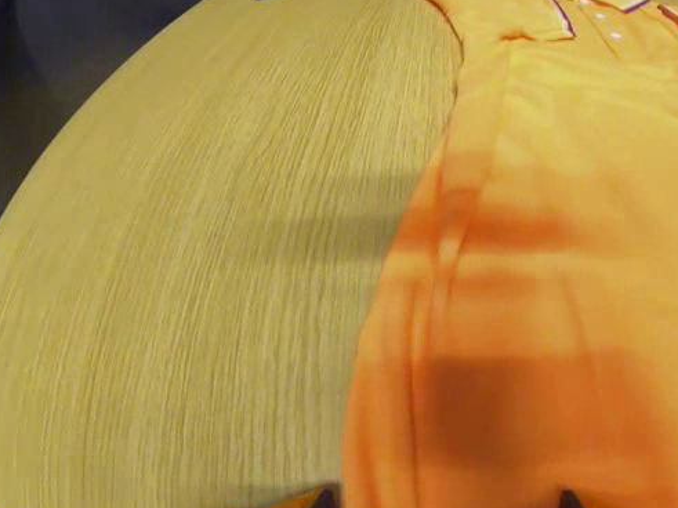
Q1. How far from the orange polo shirt at x=641, y=285 is the wooden table at x=185, y=271? (in cm)
A1. About 21.0 cm apart.

Q2. Compare the depth of the wooden table at x=185, y=271 and the point at x=355, y=476. Which is farther?
A2. The wooden table at x=185, y=271 is the farther one.

Q3. Depth check: which is nearer the camera, the point at x=518, y=278 or the point at x=310, y=220?
A3. The nearer one is the point at x=518, y=278.

Q4. Say how far the point at x=518, y=278 is from the point at x=126, y=501. (in cm)
A4. Straight line: 20.4 cm.

